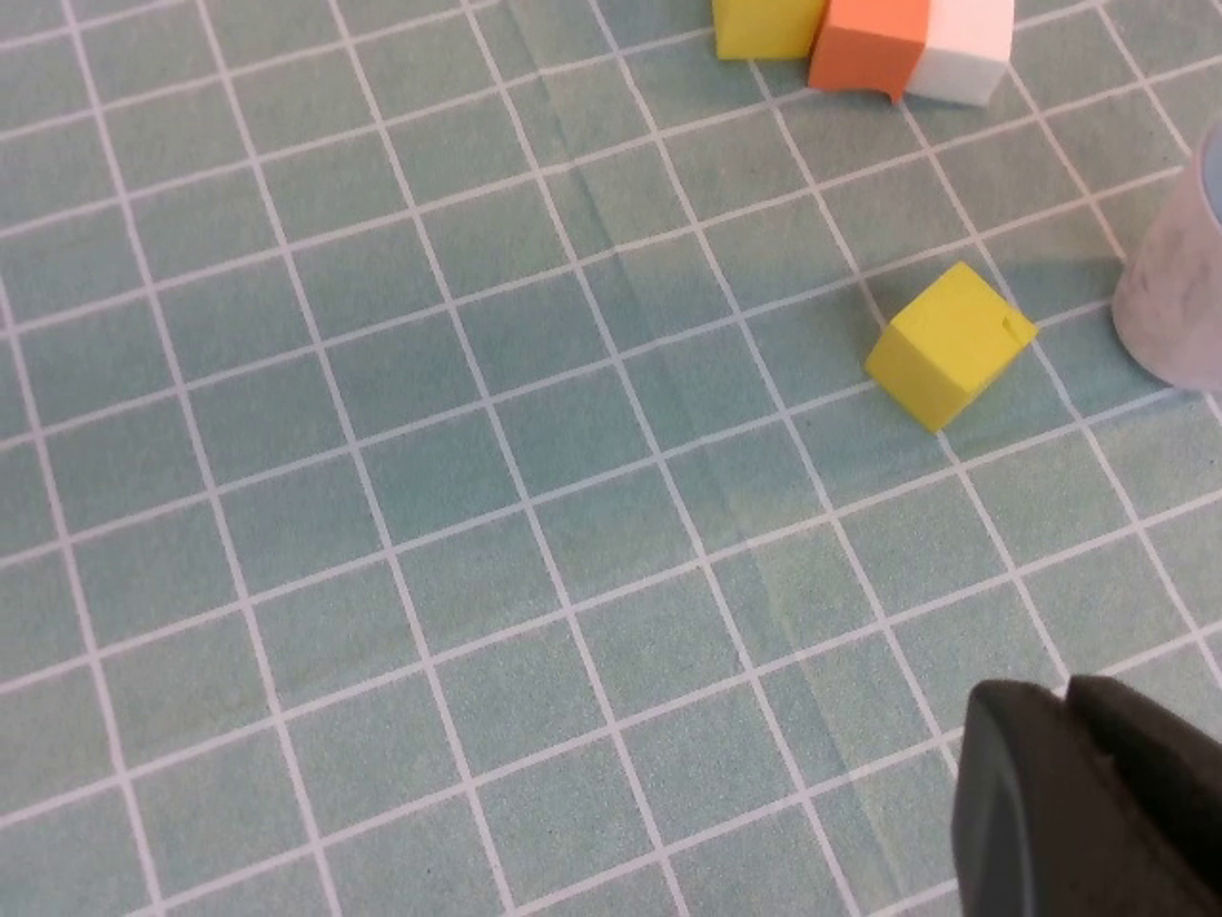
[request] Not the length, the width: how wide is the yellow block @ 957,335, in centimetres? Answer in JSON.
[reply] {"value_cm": 4.7}
